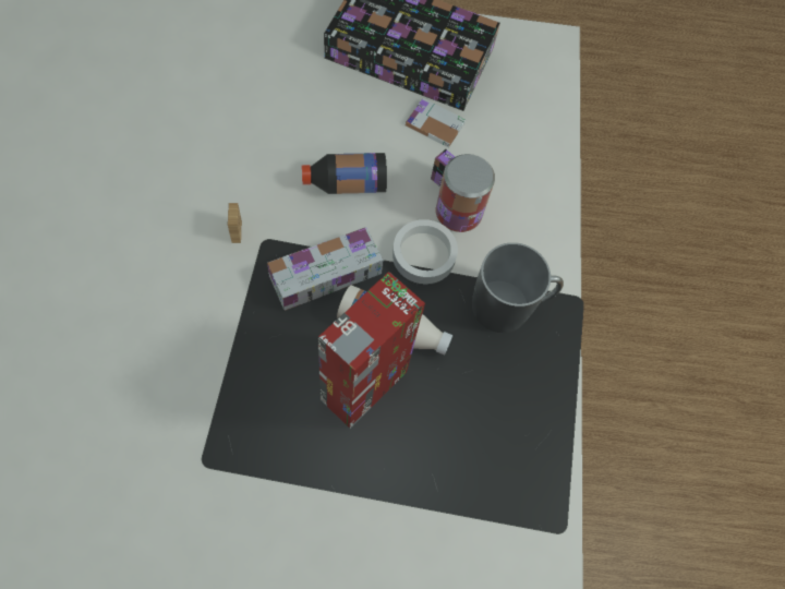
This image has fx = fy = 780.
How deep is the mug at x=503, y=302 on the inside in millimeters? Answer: about 108 mm
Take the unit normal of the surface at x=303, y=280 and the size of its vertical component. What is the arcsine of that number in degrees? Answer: about 90 deg
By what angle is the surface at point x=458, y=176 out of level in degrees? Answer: about 0 deg
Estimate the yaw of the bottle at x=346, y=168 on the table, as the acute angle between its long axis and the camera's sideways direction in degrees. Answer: about 5 deg
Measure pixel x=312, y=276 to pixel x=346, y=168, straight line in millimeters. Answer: about 180 mm
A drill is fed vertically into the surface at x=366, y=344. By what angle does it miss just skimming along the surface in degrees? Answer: about 90 deg
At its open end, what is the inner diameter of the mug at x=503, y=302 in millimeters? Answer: about 90 mm
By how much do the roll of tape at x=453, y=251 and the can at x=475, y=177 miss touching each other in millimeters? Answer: about 10 mm
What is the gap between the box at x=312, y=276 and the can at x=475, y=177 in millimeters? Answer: about 118 mm
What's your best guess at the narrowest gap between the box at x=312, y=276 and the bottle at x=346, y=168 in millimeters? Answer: about 72 mm
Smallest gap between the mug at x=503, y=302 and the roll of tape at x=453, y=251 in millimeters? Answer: about 45 mm
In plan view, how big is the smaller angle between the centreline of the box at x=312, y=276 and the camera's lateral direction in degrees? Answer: about 25 deg
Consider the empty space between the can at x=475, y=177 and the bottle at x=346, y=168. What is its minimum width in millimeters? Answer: about 79 mm
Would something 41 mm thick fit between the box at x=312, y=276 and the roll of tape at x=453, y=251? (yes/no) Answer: no
